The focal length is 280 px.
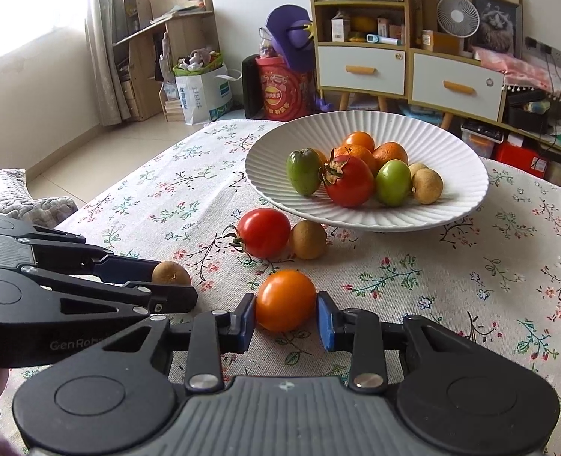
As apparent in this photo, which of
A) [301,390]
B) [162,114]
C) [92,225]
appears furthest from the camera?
[162,114]

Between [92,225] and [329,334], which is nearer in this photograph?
[329,334]

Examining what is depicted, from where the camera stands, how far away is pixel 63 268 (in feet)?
0.430

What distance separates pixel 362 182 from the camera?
0.185 meters

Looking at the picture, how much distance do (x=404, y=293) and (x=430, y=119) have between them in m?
1.083

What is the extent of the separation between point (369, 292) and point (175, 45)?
175.0cm

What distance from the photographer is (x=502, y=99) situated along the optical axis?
698 mm

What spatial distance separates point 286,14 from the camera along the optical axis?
3.268 feet

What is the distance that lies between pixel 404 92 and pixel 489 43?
0.516 metres

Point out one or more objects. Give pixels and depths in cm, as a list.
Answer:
- plate (456, 156): 21.7 cm
- orange tomato (285, 299): 13.0 cm
- loose kiwi (308, 239): 18.3 cm

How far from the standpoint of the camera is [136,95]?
1.746 meters

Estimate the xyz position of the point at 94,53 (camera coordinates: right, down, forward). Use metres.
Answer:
(-1.416, -1.331, 1.447)

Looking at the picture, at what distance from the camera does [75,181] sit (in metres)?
1.245

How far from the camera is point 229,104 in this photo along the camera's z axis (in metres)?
1.554

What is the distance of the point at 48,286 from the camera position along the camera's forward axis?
86mm

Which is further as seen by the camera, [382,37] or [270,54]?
[270,54]

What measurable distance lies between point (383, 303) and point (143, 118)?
2.240 metres

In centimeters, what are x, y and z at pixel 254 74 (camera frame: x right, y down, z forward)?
(-12.9, -75.6, 122.4)
